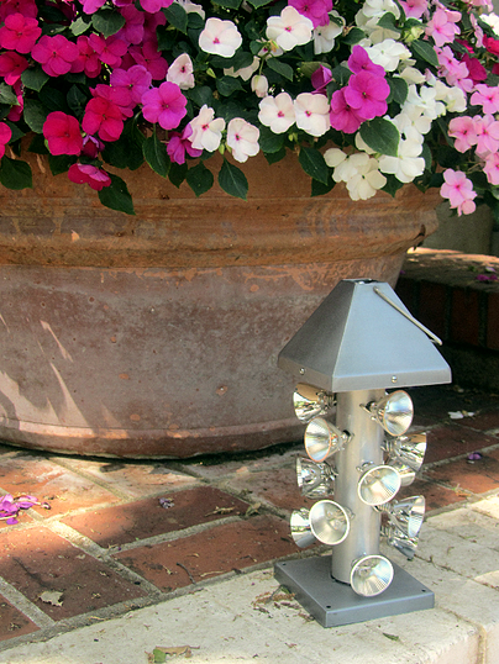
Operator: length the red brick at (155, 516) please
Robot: 8.5 inches
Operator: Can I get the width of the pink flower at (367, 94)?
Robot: 2.0 inches
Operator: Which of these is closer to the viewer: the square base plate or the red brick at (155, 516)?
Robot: The square base plate
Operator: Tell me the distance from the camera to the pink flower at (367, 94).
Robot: 46.7 inches
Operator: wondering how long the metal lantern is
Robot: 13.1 inches
